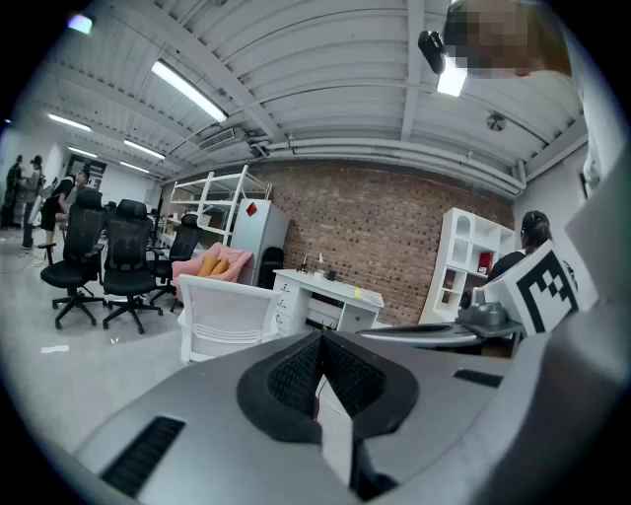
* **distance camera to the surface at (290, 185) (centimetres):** 232.5
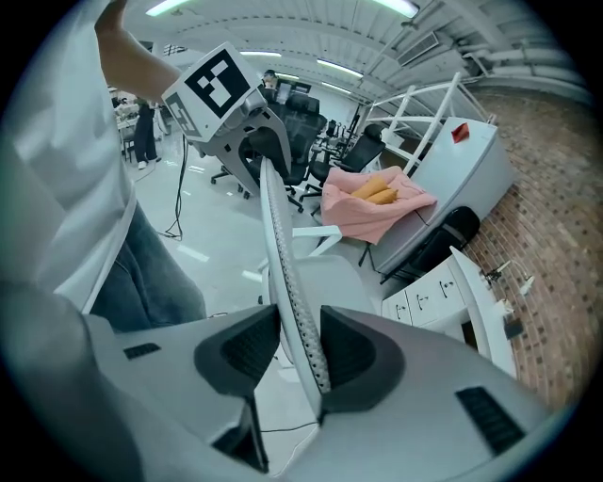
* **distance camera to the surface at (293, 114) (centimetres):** 116.8
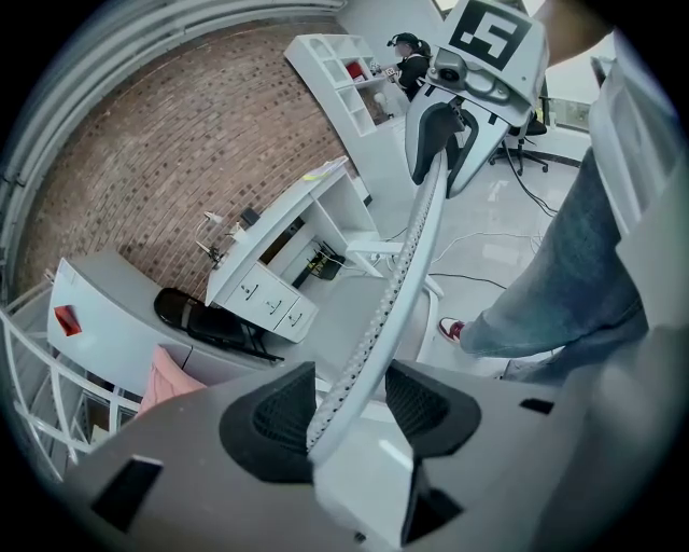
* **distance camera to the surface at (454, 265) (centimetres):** 94.4
